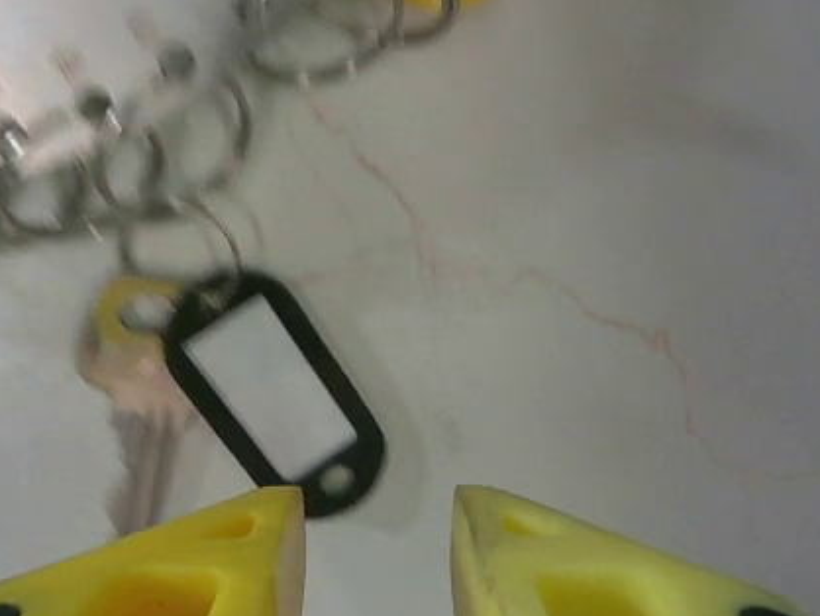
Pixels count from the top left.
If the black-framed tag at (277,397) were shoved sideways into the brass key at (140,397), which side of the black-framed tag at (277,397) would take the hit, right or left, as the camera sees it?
left
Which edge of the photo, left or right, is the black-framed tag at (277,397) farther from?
right
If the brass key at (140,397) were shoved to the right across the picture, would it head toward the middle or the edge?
the middle
